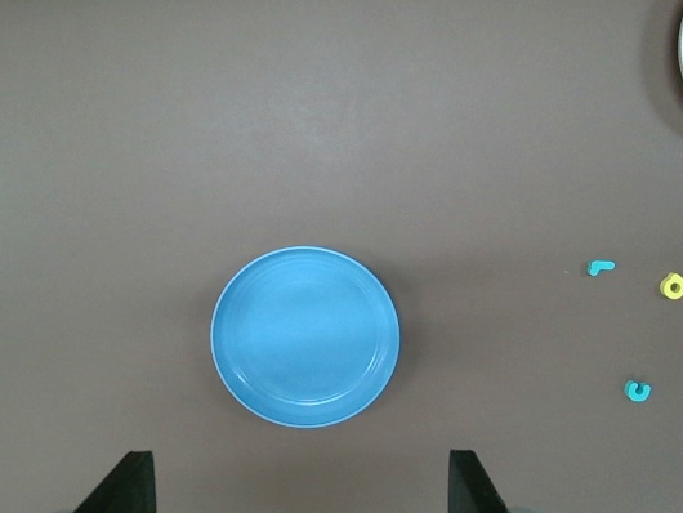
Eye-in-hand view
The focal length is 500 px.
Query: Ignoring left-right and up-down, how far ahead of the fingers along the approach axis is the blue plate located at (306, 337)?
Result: 37.5 centimetres.
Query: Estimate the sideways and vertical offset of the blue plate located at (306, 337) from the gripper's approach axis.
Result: 2.2 centimetres left, 4.1 centimetres down.
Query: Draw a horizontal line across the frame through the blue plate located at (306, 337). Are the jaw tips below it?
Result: Yes.
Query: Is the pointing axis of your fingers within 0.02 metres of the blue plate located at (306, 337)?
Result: No.
